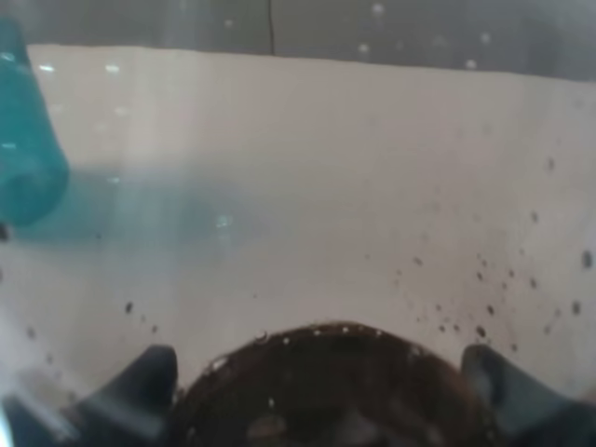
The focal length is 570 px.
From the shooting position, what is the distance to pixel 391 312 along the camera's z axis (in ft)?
0.846

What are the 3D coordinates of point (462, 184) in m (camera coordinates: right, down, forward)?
(0.090, -0.022, 0.317)

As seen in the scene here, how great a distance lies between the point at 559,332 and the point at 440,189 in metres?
0.100

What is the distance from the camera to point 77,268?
0.284 meters

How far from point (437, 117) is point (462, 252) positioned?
0.371 feet

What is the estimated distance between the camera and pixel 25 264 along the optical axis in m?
0.288

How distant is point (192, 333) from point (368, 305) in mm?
81

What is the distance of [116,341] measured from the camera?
253mm

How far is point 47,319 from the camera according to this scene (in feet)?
0.865

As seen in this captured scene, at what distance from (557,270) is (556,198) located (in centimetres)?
5.2

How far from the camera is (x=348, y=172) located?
0.325 meters

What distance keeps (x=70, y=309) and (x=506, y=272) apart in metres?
0.207

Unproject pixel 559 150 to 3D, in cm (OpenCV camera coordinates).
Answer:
(15.2, -4.4, 33.6)

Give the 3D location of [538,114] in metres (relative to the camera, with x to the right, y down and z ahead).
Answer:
(0.151, -0.070, 0.362)

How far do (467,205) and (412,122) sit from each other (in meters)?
0.077

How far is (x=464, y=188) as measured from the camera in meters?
0.316

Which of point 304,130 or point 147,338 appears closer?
point 147,338

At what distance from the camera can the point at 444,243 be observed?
0.287 meters

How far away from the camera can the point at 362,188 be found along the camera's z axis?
315 mm
